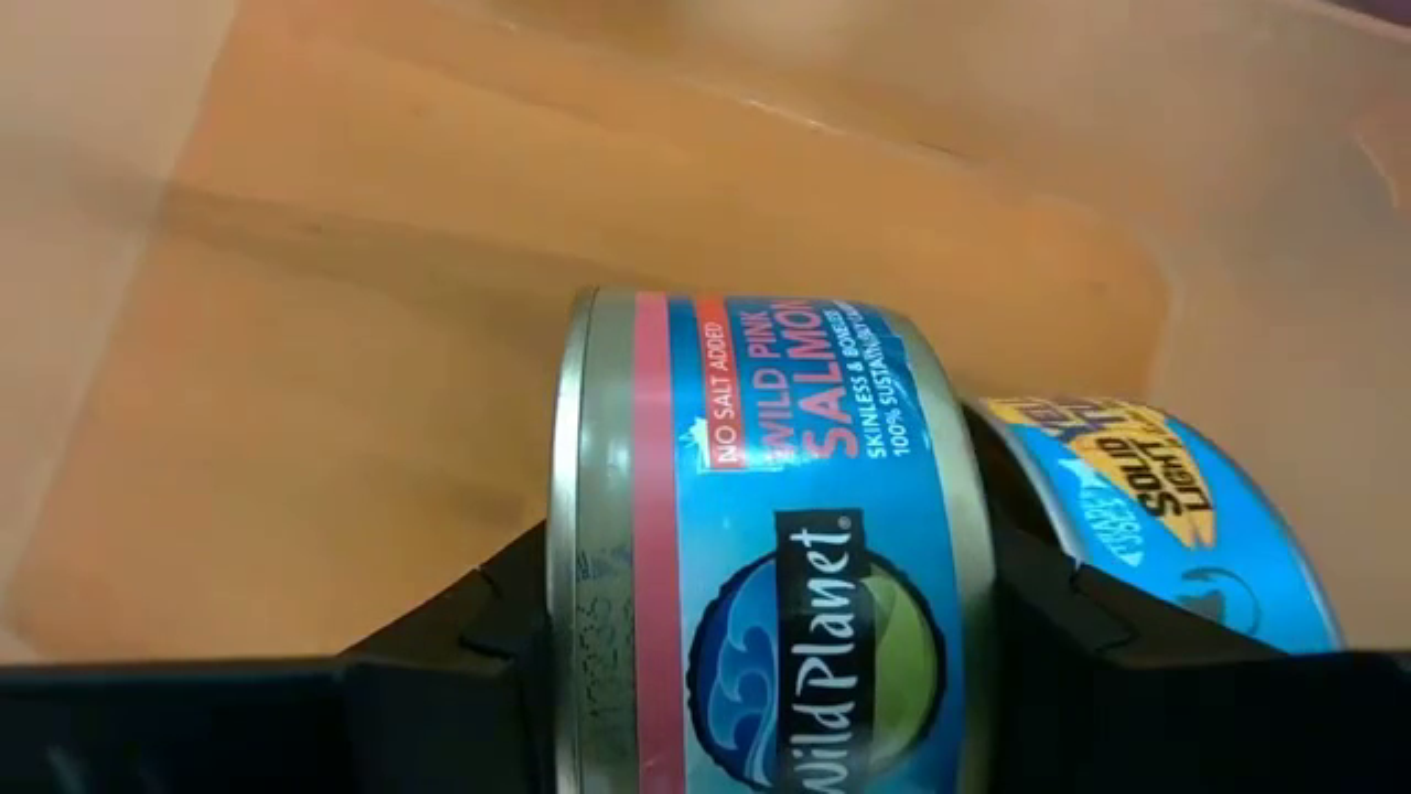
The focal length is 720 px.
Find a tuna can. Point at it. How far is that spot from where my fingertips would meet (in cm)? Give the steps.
Where the fingertips would meet: at (771, 512), depth ~ 10.9 cm
Tuna can: at (772, 559), depth ~ 6.8 cm
Forward = object depth - fingertip depth = 6.8 - 10.9 = -4.1 cm
Right of the fingertips ~ -0.4 cm
Down from the fingertips ~ -0.3 cm
Straight-line distance = sqrt(forward**2 + right**2 + down**2) = sqrt((-4.1)**2 + (-0.4)**2 + (-0.3)**2) = 4.1 cm
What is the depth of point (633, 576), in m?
0.068
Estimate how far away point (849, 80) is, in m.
0.167
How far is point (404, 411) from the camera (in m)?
0.163
